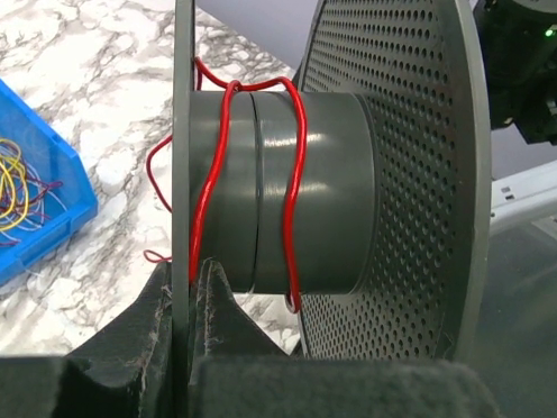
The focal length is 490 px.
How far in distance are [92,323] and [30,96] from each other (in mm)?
357

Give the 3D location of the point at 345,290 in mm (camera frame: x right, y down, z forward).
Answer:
(22, 28, 169)

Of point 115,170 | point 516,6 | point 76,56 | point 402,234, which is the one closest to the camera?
point 402,234

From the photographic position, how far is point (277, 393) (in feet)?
0.109

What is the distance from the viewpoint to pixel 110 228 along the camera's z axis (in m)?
0.604

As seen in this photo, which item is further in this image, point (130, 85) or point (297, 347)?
point (130, 85)

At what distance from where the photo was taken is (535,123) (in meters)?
0.385

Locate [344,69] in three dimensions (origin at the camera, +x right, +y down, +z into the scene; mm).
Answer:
(24, -52, 185)

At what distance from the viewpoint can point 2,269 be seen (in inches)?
18.90

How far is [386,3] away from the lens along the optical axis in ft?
0.502

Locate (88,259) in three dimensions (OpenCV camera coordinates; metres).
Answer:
(-0.234, 0.062, 0.572)

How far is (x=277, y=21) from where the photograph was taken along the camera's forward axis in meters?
0.893

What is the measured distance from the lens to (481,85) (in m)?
0.111

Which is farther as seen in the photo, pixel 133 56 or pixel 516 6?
pixel 133 56

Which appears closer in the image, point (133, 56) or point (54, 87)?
point (54, 87)

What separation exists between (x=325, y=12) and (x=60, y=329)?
1.520 feet

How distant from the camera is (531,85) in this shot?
371 millimetres

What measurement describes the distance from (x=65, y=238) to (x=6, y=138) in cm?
17.0

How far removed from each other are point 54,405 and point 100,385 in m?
0.011

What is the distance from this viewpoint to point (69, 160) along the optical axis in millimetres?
516

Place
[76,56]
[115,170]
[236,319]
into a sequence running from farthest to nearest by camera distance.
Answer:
[76,56] > [115,170] > [236,319]

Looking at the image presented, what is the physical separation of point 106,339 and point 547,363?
0.778m

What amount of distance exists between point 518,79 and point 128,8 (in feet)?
2.305
